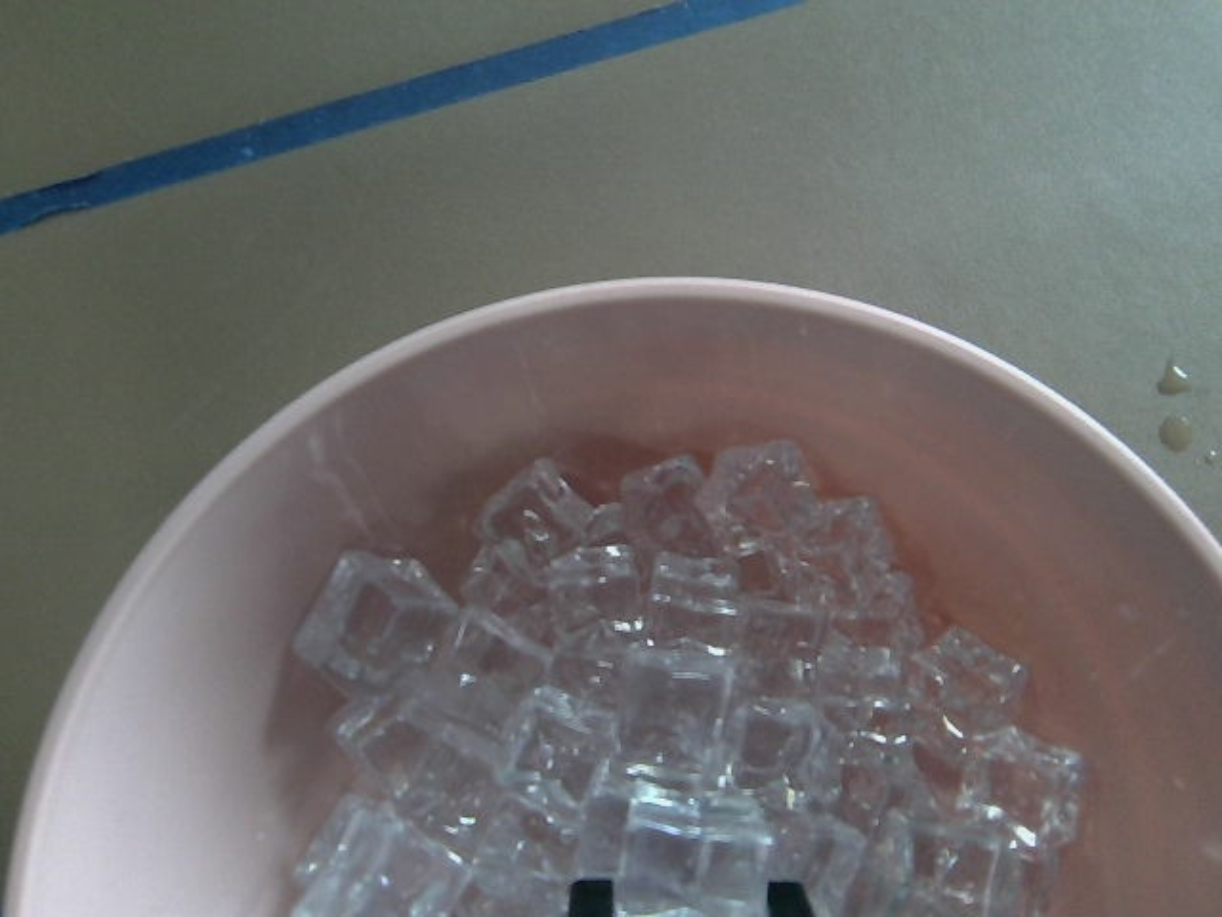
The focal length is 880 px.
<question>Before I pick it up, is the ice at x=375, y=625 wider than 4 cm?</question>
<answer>no</answer>
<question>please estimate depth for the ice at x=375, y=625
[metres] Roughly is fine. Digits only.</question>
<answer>0.19</answer>
